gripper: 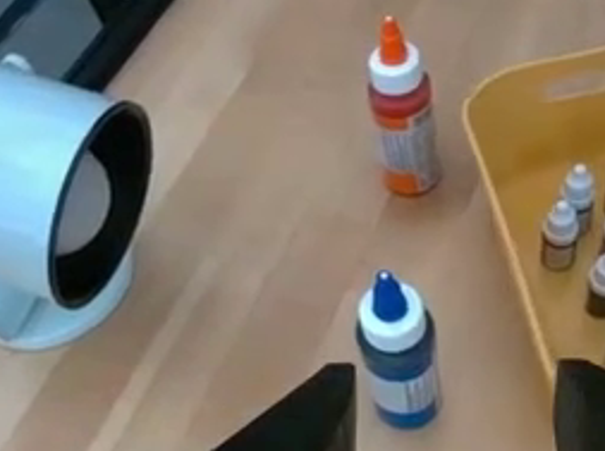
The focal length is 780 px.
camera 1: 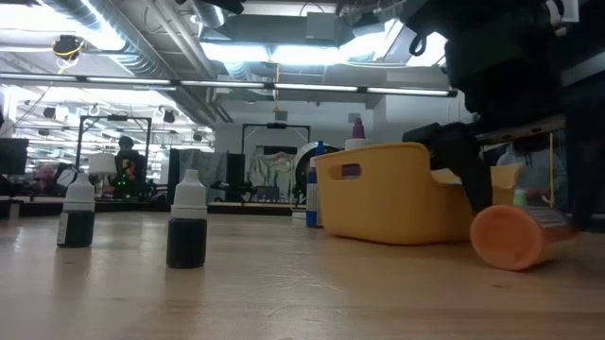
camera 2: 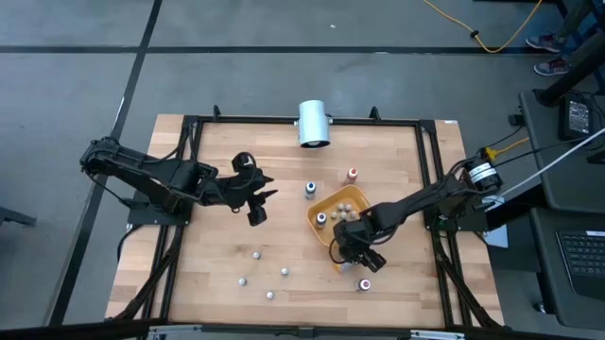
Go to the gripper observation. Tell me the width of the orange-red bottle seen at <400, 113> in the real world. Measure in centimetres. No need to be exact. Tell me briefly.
Close to 3 cm.
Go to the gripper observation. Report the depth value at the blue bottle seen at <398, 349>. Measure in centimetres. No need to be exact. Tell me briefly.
33 cm from the camera.
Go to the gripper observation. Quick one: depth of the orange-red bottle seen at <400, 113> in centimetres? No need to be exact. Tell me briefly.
42 cm, roughly.
